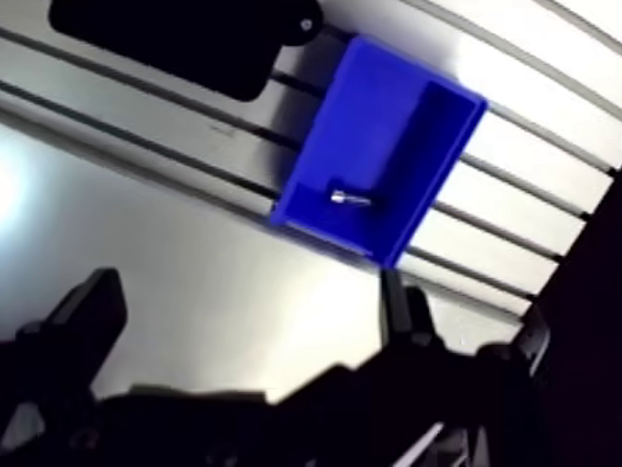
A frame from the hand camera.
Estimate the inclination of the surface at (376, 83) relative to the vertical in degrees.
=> 89
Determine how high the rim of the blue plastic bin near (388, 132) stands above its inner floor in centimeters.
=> 7
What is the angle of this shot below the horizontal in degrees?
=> 62
